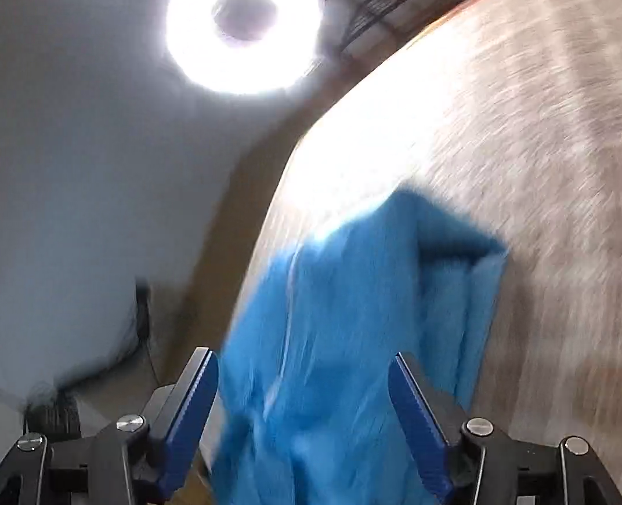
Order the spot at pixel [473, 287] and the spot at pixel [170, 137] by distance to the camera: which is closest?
The spot at pixel [473, 287].
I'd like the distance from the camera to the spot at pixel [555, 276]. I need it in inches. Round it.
~6 in.
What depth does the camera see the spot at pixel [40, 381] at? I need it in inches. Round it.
~72 in.
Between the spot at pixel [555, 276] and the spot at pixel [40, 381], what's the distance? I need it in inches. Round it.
~108 in.
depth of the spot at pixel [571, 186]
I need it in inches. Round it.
~6 in.
